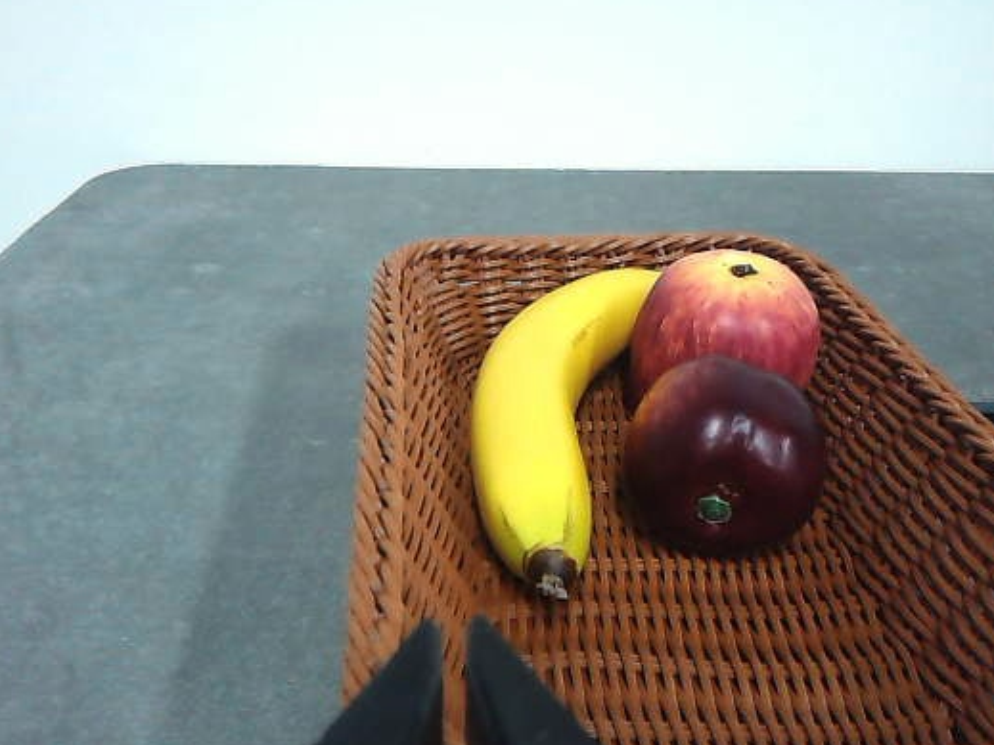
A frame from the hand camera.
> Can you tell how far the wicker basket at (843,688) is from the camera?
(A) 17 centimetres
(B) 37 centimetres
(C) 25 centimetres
(C) 25 centimetres
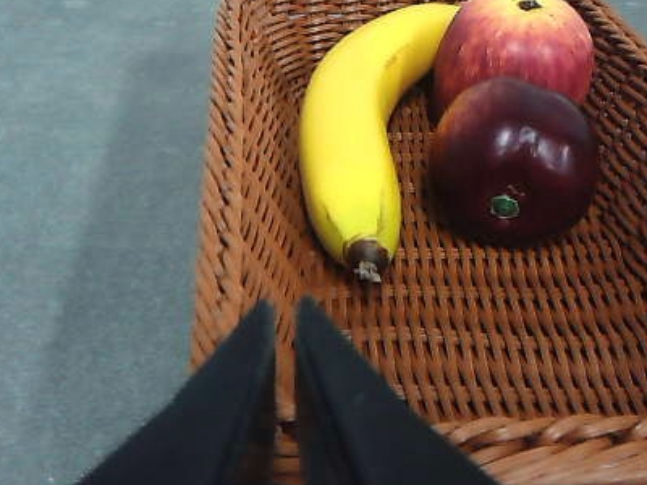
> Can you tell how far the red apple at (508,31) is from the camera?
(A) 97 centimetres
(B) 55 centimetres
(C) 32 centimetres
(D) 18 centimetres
(C) 32 centimetres
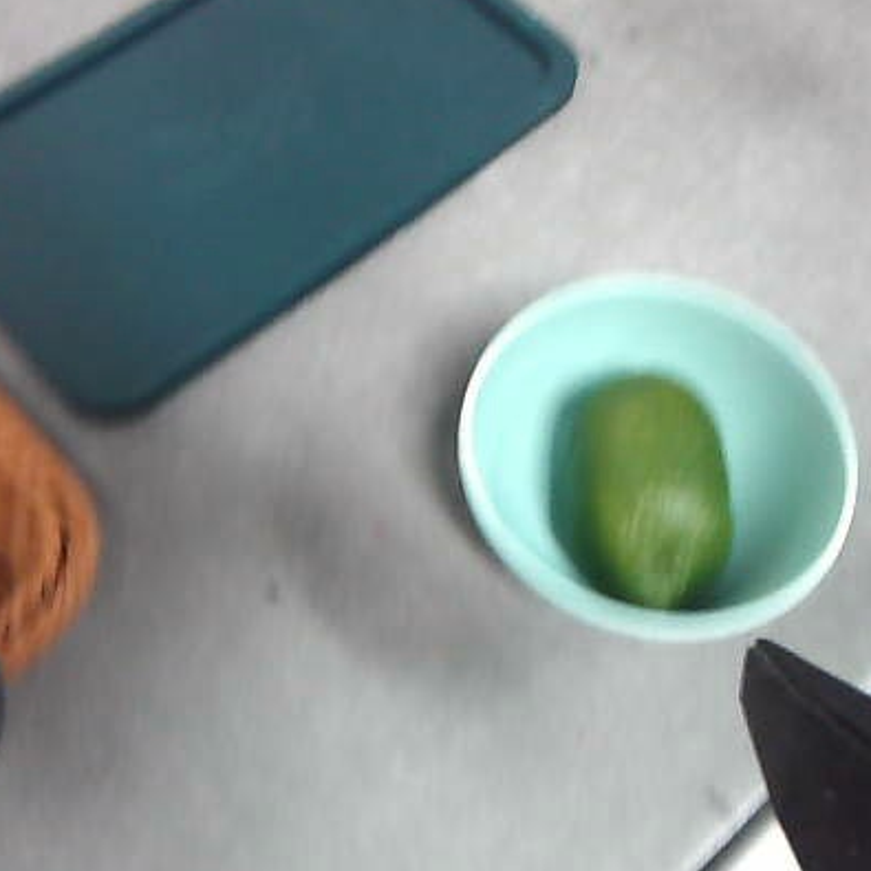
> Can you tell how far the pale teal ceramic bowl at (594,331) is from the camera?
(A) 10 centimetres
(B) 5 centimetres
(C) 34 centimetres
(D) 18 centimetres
(C) 34 centimetres
